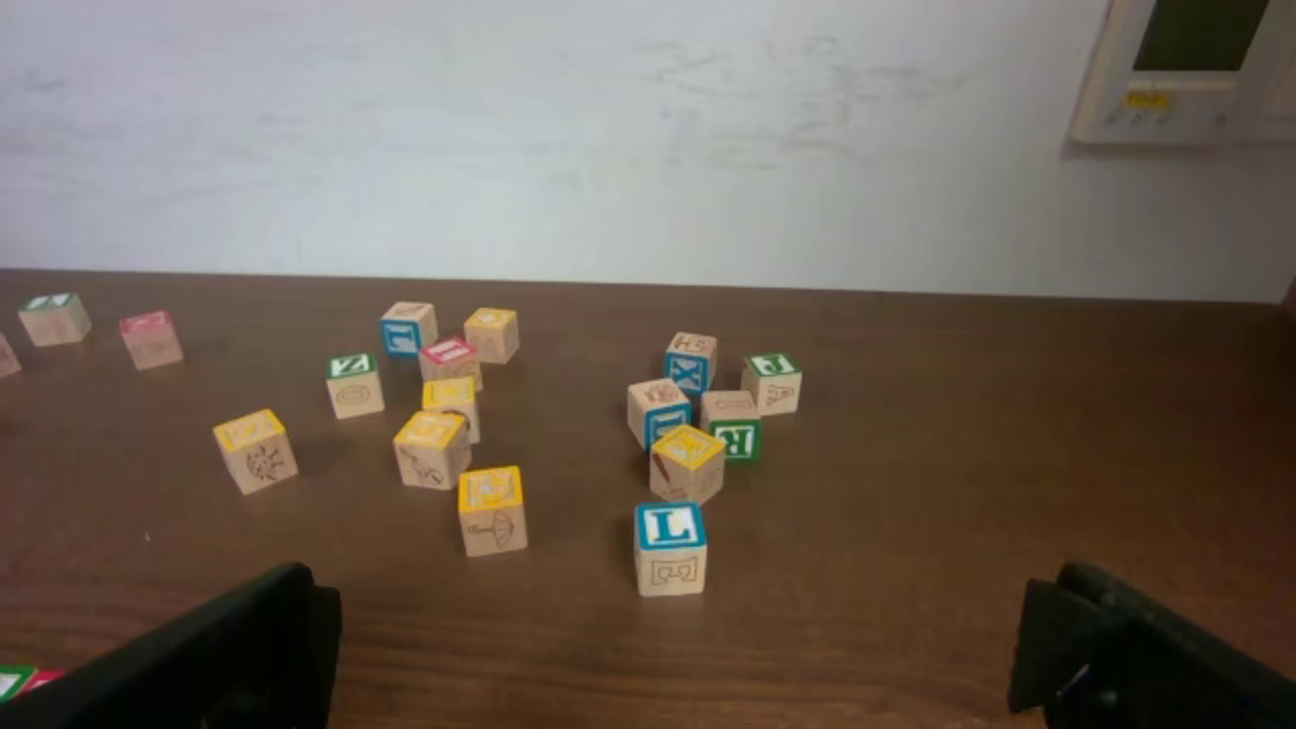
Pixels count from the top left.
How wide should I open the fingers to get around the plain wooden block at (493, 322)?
40 mm
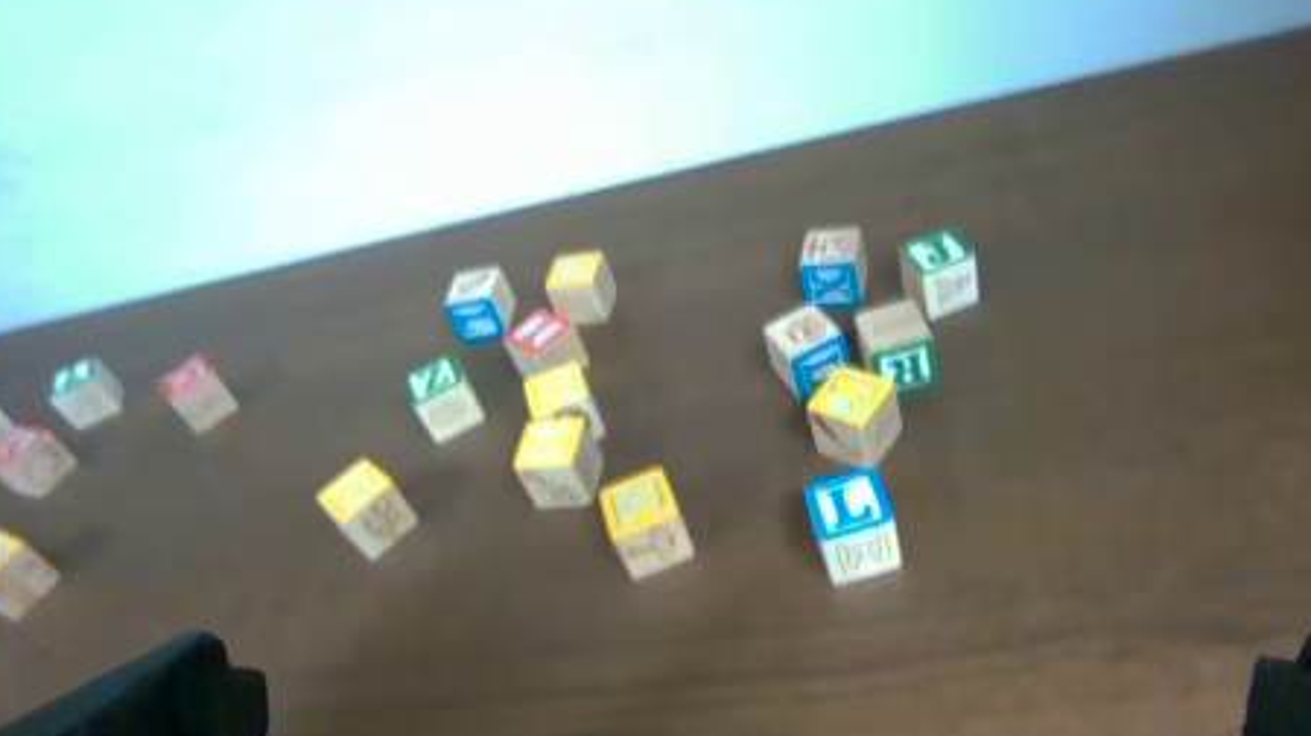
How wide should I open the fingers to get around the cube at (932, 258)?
39 mm
